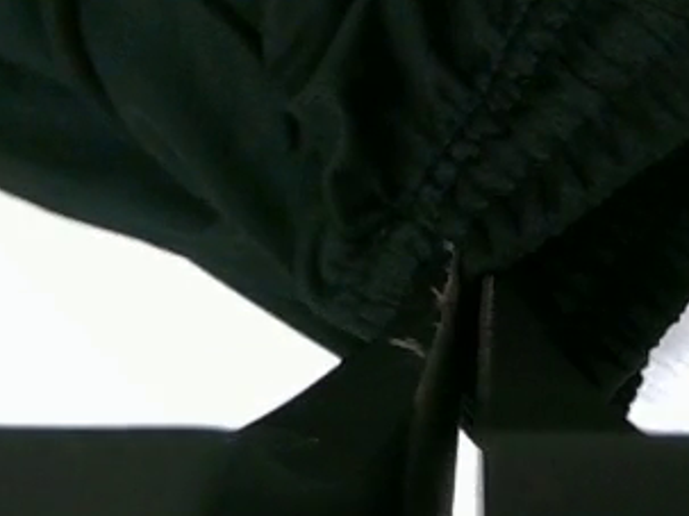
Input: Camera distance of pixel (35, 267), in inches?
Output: 10.4
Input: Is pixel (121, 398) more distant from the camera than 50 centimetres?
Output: no
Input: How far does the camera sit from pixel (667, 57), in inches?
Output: 5.5
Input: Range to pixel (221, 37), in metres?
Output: 0.191
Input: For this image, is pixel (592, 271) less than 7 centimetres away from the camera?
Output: no
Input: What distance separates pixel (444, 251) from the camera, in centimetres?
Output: 15.2
